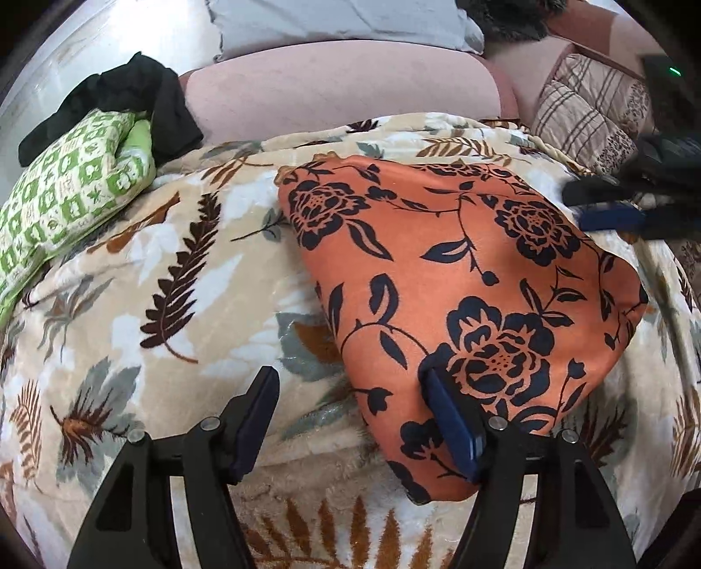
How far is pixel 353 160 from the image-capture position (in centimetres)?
22.3

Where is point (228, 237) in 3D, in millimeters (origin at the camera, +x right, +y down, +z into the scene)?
(-125, -66, 253)

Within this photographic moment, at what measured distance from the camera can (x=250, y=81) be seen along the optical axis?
316 millimetres

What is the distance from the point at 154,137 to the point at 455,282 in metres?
0.51

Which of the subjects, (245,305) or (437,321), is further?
(245,305)

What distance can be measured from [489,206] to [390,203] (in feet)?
0.26

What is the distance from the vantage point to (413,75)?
36.2 cm

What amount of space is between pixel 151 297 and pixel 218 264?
0.08m

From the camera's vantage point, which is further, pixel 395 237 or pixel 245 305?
pixel 245 305

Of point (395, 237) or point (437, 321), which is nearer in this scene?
point (437, 321)

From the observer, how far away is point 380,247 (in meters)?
0.15

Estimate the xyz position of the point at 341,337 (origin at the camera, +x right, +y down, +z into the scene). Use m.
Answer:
(-0.004, 0.019, 0.135)

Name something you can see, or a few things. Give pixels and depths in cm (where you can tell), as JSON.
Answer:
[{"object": "grey cloth", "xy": [342, 22]}, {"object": "beige leaf-print blanket", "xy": [175, 271], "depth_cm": 23.2}, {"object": "plaid pillow", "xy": [587, 110]}, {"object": "pink cushion", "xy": [342, 95], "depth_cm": 36.1}, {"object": "black garment", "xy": [132, 101]}]

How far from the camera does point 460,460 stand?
0.223ft

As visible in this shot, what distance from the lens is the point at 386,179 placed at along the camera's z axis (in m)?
0.21

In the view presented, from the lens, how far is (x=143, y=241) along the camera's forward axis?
23.5 centimetres

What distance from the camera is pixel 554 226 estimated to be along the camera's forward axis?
6.31 inches

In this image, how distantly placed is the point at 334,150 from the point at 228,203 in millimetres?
166
